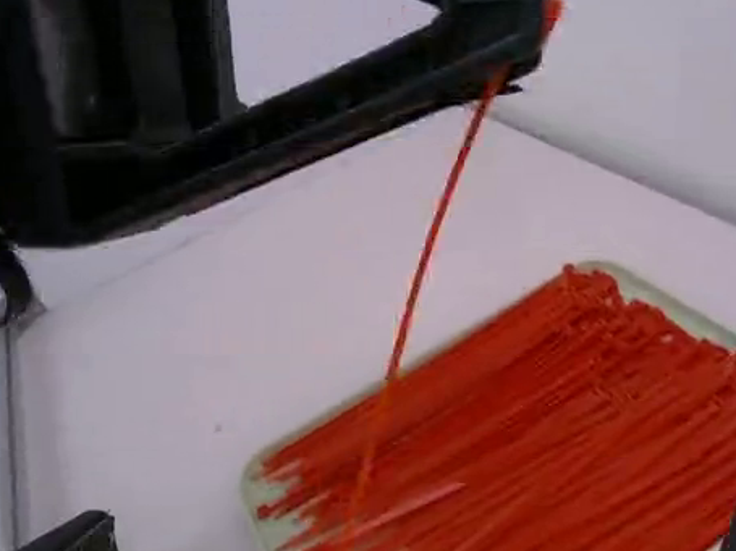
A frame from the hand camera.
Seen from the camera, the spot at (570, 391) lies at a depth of 0.463 meters.
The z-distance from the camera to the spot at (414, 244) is 0.687 meters.
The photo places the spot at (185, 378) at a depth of 0.618 meters.
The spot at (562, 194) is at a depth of 0.687 meters.
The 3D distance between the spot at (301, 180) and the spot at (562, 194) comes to 0.349 meters.
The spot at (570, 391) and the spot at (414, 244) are 0.273 meters apart.
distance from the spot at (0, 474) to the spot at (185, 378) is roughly 0.165 meters
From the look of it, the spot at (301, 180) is 0.863 meters from the camera.
